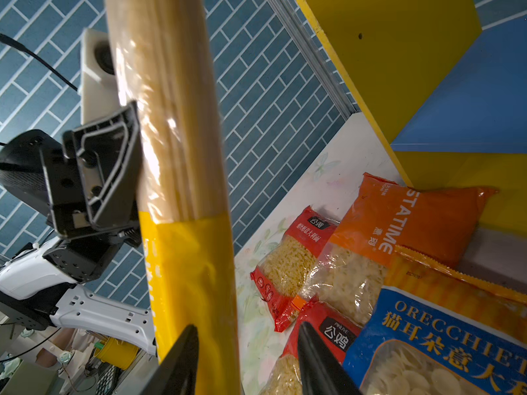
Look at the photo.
the yellow pack along-axis distance ahead of gripper = 6.9 centimetres
tool-frame up/down offset to the blue board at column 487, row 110 = up 6.7 centimetres
left/right shift for the blue board = right 25.6 centimetres
the blue board along-axis offset from fingertips = 18.4 centimetres
